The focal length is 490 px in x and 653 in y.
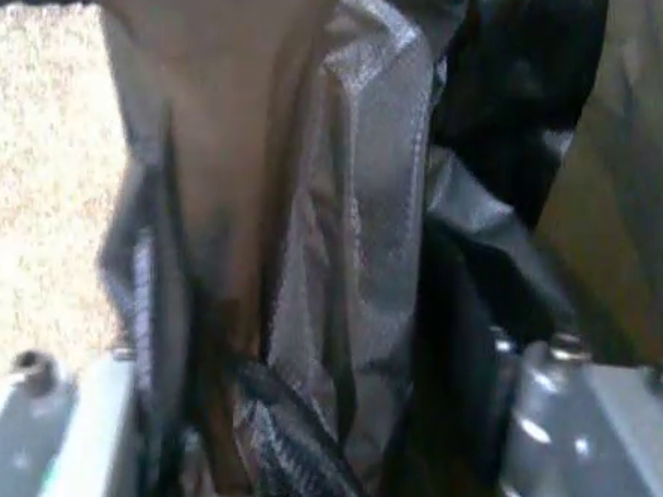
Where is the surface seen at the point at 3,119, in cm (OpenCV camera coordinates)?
(-23.4, -6.9, 32.0)

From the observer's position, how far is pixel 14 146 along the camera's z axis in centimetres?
31.7

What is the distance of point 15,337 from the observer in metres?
0.283

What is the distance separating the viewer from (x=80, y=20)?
1.161ft

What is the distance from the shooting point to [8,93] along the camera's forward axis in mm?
326

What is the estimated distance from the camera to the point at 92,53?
1.143 ft

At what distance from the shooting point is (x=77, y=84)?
339 mm

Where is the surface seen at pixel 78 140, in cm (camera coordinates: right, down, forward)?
(-18.1, -5.8, 32.8)

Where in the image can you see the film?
[342,179]

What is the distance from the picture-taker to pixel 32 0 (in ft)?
1.147

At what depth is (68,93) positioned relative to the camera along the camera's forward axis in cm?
33.6
